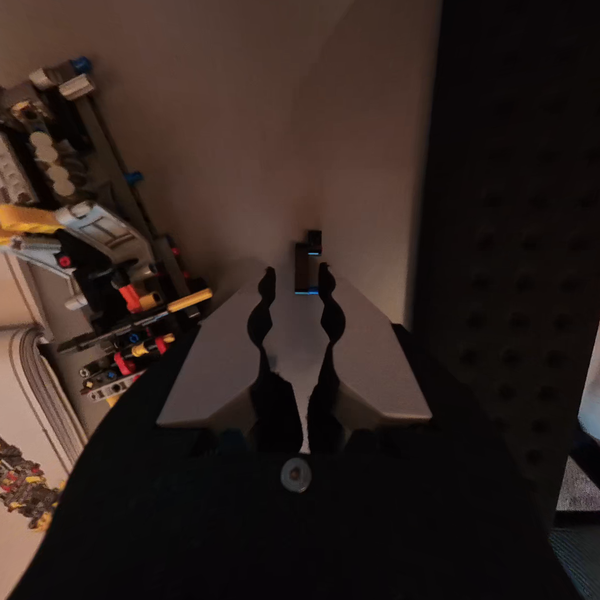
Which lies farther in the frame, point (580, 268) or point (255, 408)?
point (580, 268)

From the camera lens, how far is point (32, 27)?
0.143 m

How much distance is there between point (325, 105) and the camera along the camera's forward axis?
0.475 ft

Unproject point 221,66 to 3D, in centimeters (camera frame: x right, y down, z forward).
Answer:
(-4.5, -13.3, 14.3)

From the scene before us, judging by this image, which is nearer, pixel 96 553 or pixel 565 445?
pixel 96 553

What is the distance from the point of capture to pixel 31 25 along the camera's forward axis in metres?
0.143

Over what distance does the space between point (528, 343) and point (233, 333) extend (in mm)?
164

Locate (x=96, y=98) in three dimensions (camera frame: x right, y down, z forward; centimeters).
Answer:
(-12.0, -11.9, 14.8)

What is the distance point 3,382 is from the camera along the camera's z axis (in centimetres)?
16.5

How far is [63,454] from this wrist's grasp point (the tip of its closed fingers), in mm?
217

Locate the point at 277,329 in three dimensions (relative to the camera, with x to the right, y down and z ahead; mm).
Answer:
(-16, 20, 172)

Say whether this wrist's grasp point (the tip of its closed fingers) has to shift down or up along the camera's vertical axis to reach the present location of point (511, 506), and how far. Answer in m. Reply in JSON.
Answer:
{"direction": "down", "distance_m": 0.055}

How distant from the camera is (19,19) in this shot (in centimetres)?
14.2

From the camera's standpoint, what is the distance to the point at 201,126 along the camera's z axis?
0.149m

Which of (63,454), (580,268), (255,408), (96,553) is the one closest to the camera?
(96,553)

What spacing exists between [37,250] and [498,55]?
0.761 feet

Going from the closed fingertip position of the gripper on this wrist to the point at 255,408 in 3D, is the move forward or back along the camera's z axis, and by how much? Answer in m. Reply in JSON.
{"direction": "back", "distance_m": 0.083}

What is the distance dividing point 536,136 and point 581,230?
0.054 metres

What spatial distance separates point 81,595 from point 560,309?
20.7cm

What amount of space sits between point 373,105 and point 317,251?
0.088 meters

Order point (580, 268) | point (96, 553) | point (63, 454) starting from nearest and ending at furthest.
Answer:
point (96, 553) < point (580, 268) < point (63, 454)

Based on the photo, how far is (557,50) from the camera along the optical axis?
0.118m

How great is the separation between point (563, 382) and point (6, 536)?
0.432m

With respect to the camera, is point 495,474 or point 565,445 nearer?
point 495,474

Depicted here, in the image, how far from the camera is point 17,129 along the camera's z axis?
4.91 inches

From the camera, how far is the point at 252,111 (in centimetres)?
14.7

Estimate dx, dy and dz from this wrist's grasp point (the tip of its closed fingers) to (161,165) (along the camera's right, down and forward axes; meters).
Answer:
(-0.085, -0.068, 0.002)
